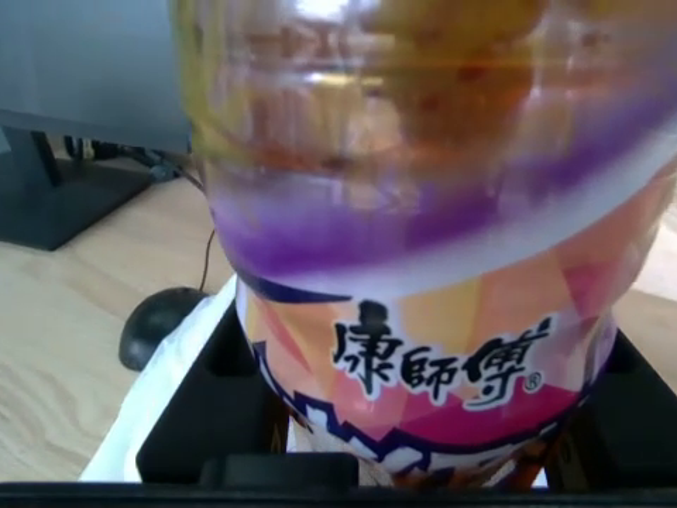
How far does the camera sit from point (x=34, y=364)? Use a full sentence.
Point (x=34, y=364) sits 0.38 m from the camera.

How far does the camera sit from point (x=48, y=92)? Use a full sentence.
Point (x=48, y=92) sits 0.50 m from the camera.

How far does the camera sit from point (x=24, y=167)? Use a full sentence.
Point (x=24, y=167) sits 0.59 m from the camera.

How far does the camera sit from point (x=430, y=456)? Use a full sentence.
Point (x=430, y=456) sits 0.07 m from the camera.

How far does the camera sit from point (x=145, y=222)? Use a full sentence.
Point (x=145, y=222) sits 0.56 m from the camera.

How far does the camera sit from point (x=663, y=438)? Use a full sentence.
Point (x=663, y=438) sits 0.07 m from the camera.

